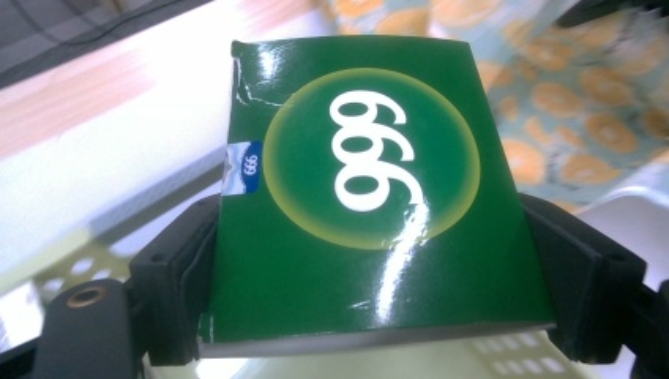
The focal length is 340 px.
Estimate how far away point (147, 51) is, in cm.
35.1
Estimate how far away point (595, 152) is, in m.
0.31
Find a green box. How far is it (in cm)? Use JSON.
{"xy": [374, 248], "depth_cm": 6.7}
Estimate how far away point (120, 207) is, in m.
0.17
